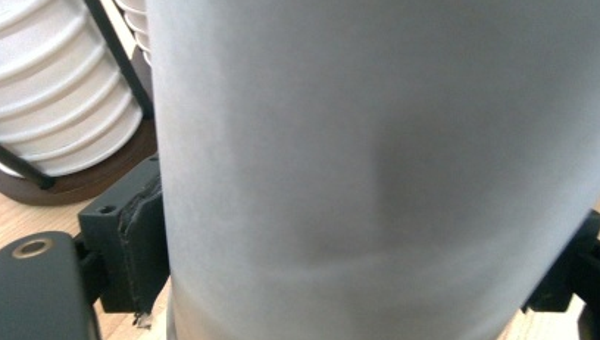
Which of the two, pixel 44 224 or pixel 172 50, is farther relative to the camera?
pixel 44 224

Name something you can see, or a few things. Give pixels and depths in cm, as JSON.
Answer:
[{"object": "cup", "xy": [374, 171], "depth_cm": 4.7}]

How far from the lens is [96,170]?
17.4 cm

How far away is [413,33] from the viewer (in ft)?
0.130

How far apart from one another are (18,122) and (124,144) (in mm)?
49

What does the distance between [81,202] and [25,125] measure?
0.051 m

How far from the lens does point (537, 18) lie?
4.0cm

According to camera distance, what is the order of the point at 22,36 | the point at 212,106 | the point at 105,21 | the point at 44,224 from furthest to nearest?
the point at 44,224
the point at 105,21
the point at 22,36
the point at 212,106

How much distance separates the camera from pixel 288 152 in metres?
0.047

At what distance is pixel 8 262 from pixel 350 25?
2.95 inches

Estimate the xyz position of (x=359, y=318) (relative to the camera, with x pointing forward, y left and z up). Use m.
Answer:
(0.059, -0.011, -0.028)

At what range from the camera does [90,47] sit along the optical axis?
0.150 metres

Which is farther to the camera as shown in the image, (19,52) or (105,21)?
(105,21)

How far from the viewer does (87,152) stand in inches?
6.60

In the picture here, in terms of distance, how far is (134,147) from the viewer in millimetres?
183

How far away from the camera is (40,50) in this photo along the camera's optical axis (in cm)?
13.0

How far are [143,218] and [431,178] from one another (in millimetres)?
61

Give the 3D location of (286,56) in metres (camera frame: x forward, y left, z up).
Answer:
(0.043, 0.002, 0.015)
